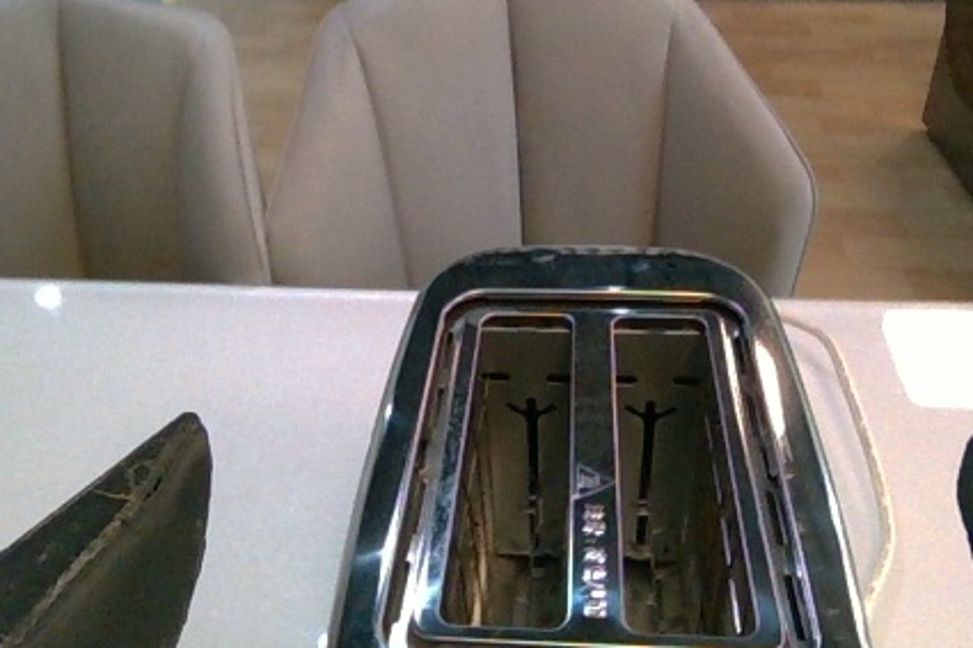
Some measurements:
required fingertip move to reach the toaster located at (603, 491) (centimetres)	right 2.2, down 14.6, forward 14.1
